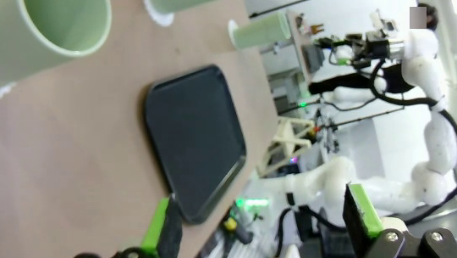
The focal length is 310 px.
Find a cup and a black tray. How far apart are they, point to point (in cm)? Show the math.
Cup: at (48, 18), depth: about 23.5 cm
Black tray: at (191, 121), depth: about 60.3 cm
Offset across the image: about 15.3 cm
Depth offset = 60.3 - 23.5 = 36.8 cm
Straight-line distance = sqrt(offset across the image^2 + depth offset^2) = sqrt(15.3^2 + 36.8^2) = 39.9 cm
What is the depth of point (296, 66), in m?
2.926
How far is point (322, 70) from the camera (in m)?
2.653
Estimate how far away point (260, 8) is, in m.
2.847
